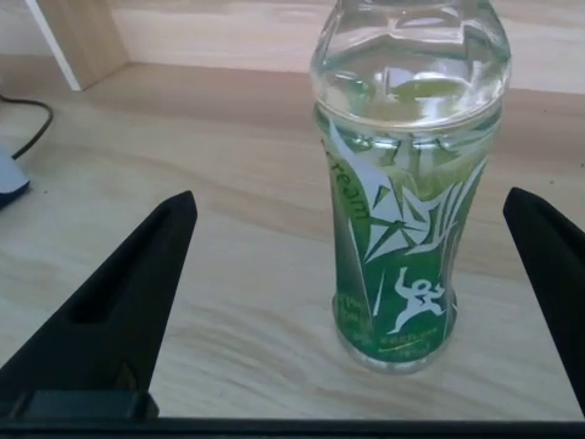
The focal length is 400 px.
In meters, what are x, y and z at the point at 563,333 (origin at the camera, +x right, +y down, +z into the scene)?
(0.063, 0.026, 0.089)

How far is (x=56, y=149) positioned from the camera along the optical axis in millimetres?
488

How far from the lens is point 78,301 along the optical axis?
8.4 cm

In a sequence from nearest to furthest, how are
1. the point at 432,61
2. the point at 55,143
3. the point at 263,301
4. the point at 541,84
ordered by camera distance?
the point at 432,61 < the point at 263,301 < the point at 541,84 < the point at 55,143

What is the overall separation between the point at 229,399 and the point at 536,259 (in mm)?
194

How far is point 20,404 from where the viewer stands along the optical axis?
66 mm

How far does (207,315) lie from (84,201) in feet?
0.649

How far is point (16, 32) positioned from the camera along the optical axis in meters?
0.752

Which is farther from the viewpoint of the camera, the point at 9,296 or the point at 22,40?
the point at 22,40

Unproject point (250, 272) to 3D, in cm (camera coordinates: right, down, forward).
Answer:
(-3.0, 3.9, 30.2)

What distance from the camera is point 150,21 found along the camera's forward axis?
596 millimetres

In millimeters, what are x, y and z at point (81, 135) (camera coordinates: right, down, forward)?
(-249, -99, 503)

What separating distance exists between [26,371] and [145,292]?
0.083 feet

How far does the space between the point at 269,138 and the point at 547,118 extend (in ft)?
0.913

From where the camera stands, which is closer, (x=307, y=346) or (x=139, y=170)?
(x=307, y=346)

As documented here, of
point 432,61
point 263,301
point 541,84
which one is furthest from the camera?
point 541,84

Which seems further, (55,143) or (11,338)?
(55,143)

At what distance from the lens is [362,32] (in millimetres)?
121

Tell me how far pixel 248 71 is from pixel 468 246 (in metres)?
0.404

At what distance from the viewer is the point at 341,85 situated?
0.124 m

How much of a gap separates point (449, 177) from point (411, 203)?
0.015m

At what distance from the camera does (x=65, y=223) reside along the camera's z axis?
1.245 feet

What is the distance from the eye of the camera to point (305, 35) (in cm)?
50.1
